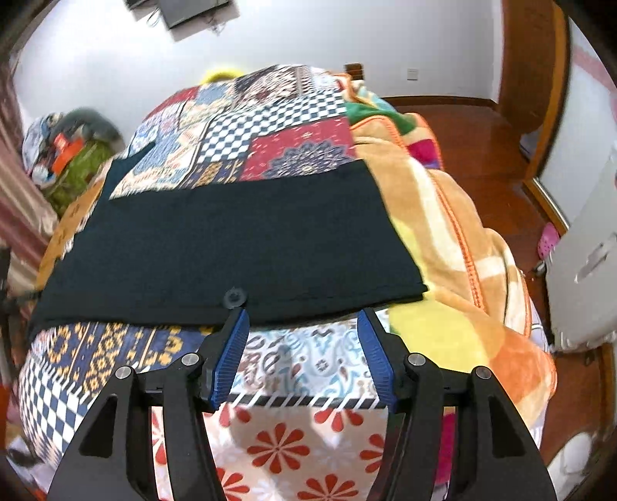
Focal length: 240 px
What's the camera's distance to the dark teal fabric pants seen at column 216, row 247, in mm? It's about 218 millimetres away.
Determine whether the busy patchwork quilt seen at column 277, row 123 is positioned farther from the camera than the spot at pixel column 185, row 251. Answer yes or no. yes
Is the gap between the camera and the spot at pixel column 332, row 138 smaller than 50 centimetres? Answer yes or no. yes
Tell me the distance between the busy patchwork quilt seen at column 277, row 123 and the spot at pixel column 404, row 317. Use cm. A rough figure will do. Close to 36 centimetres.
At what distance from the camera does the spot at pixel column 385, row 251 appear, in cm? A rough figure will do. Close to 21 centimetres.
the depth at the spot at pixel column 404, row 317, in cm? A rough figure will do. Somewhere near 17 centimetres.
